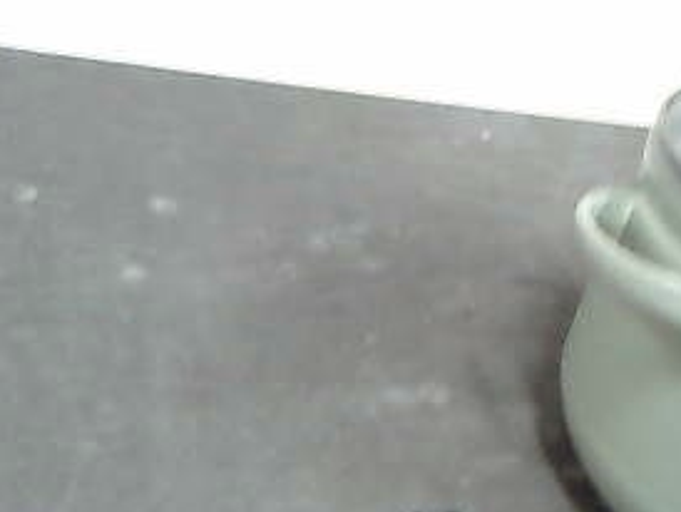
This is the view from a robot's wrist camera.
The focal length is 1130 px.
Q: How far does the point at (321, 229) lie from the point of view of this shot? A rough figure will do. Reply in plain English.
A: 24 in from the camera.
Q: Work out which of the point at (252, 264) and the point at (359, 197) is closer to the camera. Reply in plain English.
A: The closer one is the point at (252, 264).
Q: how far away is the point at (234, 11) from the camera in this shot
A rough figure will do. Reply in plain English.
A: Close to 30 in.
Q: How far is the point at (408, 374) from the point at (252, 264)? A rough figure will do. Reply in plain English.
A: Somewhere around 4 in.
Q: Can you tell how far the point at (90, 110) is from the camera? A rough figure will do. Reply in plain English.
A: 27 in, roughly.
